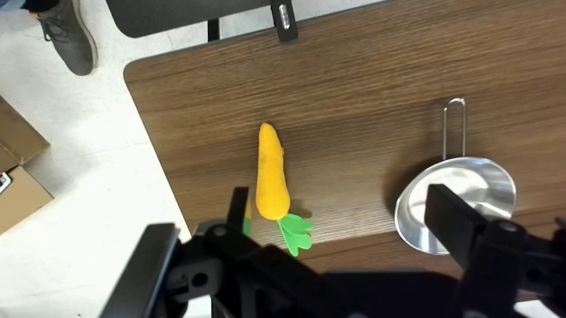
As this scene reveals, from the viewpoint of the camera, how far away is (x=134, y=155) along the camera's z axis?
1162 millimetres

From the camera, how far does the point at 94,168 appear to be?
1.19 metres

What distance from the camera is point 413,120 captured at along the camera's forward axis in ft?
1.17

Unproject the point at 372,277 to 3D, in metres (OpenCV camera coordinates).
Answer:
(0.026, 0.034, 0.095)

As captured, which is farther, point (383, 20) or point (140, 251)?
point (383, 20)

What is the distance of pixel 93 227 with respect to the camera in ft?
4.34

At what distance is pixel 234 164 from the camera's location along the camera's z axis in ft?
1.26

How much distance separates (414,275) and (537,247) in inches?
2.13

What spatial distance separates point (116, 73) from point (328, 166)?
0.91m

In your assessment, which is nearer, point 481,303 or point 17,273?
point 481,303

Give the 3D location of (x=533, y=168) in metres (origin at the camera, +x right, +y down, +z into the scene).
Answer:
(0.293, 0.010, 0.383)

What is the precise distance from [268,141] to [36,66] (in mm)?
1058

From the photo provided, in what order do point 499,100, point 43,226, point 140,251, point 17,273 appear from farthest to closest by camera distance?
point 17,273, point 43,226, point 499,100, point 140,251

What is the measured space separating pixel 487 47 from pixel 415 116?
3.59 inches

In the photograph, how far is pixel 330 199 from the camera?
40.8 centimetres

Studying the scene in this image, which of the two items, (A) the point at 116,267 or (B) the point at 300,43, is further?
(A) the point at 116,267

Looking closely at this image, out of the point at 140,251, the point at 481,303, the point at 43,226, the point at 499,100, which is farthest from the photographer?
the point at 43,226

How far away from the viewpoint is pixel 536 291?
0.12 metres

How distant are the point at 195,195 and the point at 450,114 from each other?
0.31 meters

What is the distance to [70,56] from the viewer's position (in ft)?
3.13

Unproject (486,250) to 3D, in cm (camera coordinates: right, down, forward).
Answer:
(6.1, 2.7, 9.8)

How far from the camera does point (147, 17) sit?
30.4 centimetres

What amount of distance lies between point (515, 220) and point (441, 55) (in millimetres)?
249
